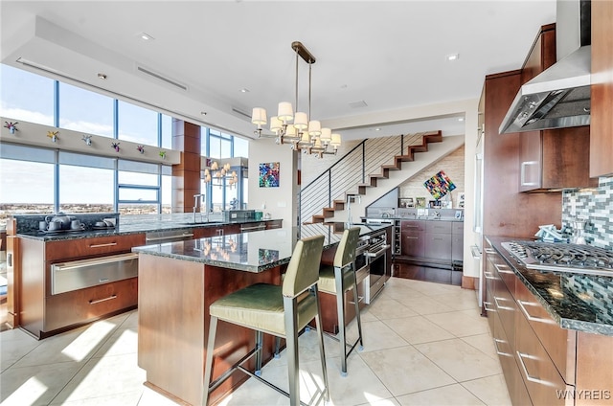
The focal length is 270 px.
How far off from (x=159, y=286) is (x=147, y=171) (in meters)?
8.26

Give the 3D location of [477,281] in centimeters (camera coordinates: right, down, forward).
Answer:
(227, 104, 358)

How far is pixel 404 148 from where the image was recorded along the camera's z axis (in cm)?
657

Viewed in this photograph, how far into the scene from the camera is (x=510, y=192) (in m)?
2.79

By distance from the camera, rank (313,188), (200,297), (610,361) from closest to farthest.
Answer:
1. (610,361)
2. (200,297)
3. (313,188)

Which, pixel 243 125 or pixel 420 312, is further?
pixel 243 125

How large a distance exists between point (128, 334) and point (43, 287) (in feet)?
2.74

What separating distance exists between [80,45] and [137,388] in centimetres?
311

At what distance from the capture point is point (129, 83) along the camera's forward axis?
10.7 ft

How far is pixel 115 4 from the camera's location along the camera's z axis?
2.23 m

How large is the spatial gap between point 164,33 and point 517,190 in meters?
3.86

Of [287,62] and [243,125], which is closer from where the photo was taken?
[287,62]

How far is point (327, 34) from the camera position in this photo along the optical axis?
8.52 ft

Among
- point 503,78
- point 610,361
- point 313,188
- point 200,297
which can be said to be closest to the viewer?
point 610,361

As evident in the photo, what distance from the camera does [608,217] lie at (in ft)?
5.81

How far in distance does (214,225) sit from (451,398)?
3.69 meters

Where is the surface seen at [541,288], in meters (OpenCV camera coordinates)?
(0.89, 0.33, 1.02)

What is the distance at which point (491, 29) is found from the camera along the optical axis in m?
2.50

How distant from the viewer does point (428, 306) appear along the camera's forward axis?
129 inches

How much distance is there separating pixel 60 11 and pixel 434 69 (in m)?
3.78

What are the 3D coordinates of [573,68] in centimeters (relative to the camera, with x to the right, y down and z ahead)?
(127, -64, 128)

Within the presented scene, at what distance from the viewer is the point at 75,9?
2303 millimetres
